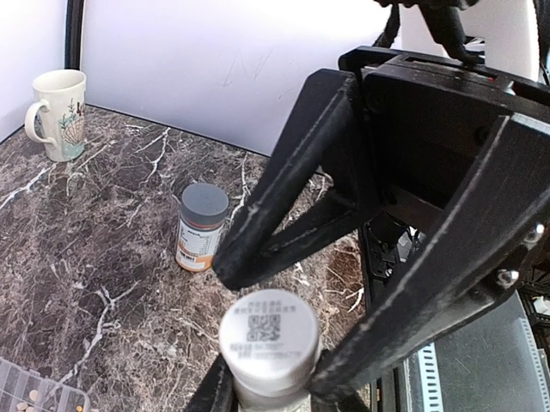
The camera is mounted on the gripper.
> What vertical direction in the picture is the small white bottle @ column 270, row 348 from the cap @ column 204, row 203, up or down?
down
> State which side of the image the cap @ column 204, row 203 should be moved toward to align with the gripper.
right
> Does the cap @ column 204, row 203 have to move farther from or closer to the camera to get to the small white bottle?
closer
